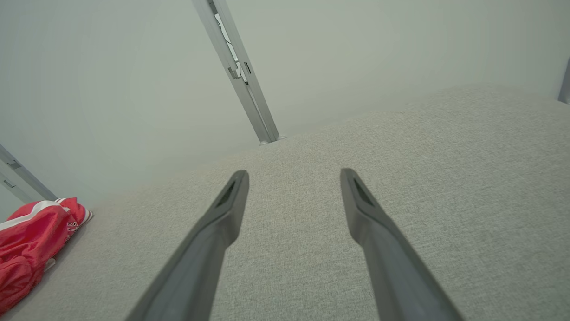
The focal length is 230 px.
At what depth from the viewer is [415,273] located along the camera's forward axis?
0.206ft

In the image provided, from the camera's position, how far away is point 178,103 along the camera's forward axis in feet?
2.47

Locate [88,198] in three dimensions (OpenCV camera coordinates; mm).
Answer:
(-871, 168, 994)

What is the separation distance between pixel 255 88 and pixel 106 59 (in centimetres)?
46.2

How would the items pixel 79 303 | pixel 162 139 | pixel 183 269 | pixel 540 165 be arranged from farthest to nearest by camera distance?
pixel 162 139 → pixel 79 303 → pixel 540 165 → pixel 183 269

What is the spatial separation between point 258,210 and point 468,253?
23.0 cm

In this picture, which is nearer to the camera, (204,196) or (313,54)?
(204,196)

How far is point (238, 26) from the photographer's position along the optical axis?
63.0 cm

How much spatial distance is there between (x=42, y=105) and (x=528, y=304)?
1225 mm

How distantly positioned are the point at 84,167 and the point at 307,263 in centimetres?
107.6

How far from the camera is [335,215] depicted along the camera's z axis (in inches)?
10.56

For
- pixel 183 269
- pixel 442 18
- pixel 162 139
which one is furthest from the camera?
pixel 162 139

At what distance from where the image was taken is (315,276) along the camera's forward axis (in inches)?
8.65

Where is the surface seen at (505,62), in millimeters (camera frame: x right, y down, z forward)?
(675, -301, 663)

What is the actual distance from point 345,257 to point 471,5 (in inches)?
30.53

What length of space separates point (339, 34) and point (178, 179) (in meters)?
0.57

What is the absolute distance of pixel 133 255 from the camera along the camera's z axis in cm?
33.0

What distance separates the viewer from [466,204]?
0.23 meters

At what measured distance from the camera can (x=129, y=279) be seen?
0.30m

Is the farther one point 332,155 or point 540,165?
point 332,155

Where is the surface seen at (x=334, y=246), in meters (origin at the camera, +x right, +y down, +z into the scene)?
(0.051, 0.089, 0.237)

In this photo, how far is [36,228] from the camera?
38.9 centimetres

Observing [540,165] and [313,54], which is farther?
[313,54]
